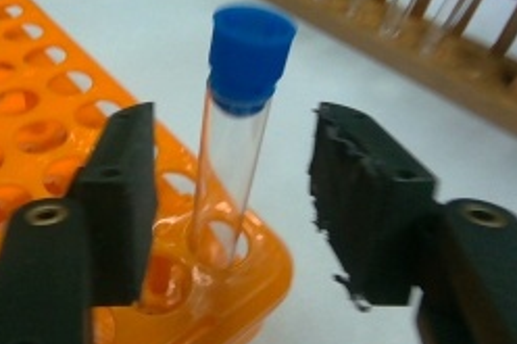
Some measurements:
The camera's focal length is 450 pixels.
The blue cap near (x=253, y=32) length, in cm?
2 cm
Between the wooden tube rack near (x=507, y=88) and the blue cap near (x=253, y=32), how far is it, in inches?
10 in
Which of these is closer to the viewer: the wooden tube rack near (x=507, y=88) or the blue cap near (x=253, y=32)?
the blue cap
